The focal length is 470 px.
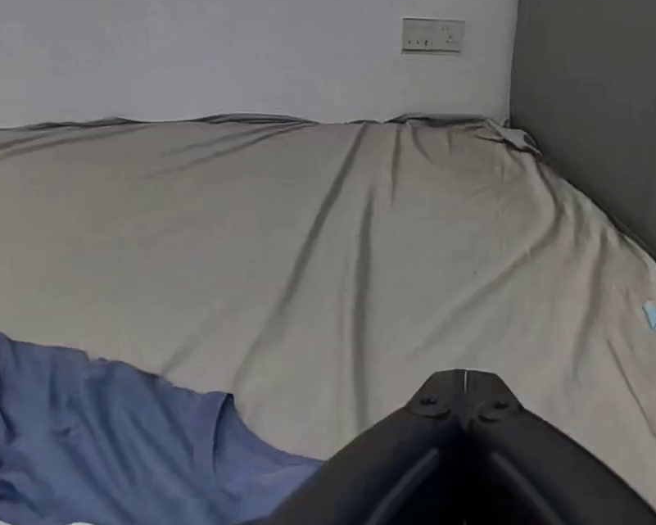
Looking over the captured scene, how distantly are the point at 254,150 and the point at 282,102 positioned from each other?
10.94 inches

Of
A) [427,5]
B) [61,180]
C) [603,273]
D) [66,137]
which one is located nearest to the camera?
[603,273]

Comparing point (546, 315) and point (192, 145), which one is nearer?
point (546, 315)

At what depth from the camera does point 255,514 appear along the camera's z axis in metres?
0.357

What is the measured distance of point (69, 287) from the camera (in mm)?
649

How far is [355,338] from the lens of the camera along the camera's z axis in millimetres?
546

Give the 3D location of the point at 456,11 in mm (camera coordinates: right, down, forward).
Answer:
(333, -700, 1137)

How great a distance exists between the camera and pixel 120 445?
16.61 inches

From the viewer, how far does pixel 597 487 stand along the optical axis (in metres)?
0.063

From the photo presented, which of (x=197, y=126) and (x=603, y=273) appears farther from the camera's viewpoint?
(x=197, y=126)

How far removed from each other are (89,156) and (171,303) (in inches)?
27.81

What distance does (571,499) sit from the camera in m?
0.062

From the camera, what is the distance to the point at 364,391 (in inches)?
18.74

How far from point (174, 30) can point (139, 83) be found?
0.194 meters

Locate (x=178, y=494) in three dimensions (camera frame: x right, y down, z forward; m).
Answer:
(-0.138, 0.199, 0.372)

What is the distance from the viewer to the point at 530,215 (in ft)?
2.535

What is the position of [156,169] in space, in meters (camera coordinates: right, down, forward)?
(-0.401, -0.195, 1.030)

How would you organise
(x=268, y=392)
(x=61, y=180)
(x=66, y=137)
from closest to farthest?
(x=268, y=392) < (x=61, y=180) < (x=66, y=137)

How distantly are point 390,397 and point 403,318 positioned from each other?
5.06 inches

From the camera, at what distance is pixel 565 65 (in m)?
0.849

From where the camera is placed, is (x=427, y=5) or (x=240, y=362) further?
(x=427, y=5)

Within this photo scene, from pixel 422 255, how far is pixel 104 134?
1.044m

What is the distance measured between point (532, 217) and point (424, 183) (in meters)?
0.238
